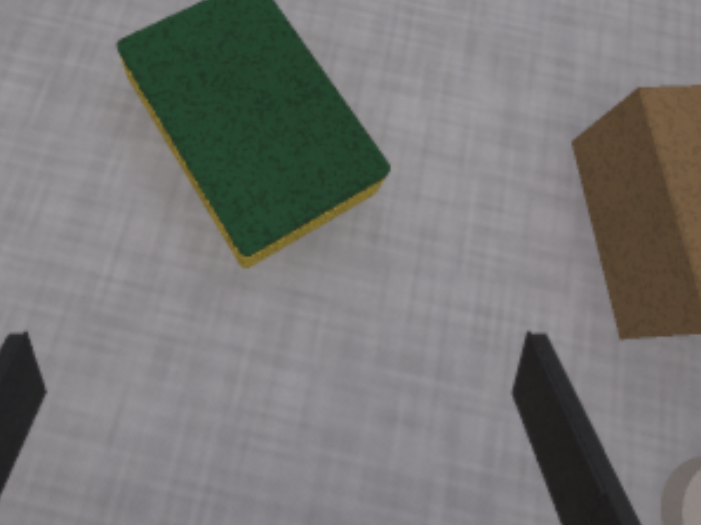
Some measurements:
1. The sponge at 252,121, relative to the gripper: left side or right side?
With the gripper as reference, the sponge at 252,121 sits to the left.
2. Is the robot's tool lined up with point 165,337, allowing 1 inch of error? Yes or no?
no
3. How far is the sponge at 252,121 beyond where the jaws currently end, along the gripper axis?
The forward offset of the sponge at 252,121 from the gripper's fingertips along the gripper's axis is 4.3 inches.
